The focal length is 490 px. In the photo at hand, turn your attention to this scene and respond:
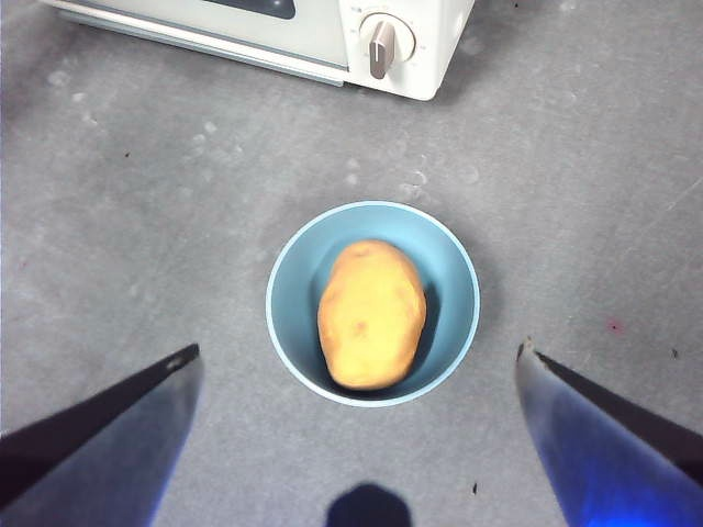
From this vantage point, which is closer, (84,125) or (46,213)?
(46,213)

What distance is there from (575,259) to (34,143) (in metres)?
0.43

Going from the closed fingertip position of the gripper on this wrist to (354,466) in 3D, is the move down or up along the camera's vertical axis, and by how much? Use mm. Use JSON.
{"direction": "down", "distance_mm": 98}

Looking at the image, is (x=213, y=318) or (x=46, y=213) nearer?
(x=213, y=318)

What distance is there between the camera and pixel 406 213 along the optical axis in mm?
301

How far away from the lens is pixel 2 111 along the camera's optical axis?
0.42 metres

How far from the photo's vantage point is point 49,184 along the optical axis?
38.9 centimetres

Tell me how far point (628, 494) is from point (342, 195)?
0.983 feet

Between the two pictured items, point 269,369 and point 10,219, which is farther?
point 10,219

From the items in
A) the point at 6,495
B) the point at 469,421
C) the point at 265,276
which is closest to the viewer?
the point at 6,495

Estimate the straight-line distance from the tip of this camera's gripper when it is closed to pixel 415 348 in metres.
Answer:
0.16

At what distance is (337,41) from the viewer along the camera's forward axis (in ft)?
1.11

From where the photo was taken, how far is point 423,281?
328 mm

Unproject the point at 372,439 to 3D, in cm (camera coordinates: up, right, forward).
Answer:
(-11.0, 0.8, 30.5)

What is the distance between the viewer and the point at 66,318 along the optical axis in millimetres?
348

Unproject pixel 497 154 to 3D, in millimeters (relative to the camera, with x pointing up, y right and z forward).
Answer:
(80, 102, 368)

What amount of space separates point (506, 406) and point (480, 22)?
309 mm

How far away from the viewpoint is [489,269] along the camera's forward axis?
0.34 m

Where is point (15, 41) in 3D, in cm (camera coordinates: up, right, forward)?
(20.2, -31.5, 45.1)

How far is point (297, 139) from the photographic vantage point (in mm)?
387

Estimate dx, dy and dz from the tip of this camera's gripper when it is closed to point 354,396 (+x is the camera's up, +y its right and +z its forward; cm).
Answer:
(-4.9, -0.3, 14.0)

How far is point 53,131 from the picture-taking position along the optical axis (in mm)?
408

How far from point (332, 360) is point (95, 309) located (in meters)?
0.19

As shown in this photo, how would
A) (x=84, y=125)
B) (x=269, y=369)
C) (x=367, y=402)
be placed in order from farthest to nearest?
1. (x=84, y=125)
2. (x=269, y=369)
3. (x=367, y=402)

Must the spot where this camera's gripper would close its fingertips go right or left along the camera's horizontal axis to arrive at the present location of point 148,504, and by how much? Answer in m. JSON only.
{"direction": "left", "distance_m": 0.044}

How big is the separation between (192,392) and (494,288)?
25.0 centimetres

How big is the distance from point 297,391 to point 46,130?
30.4 centimetres
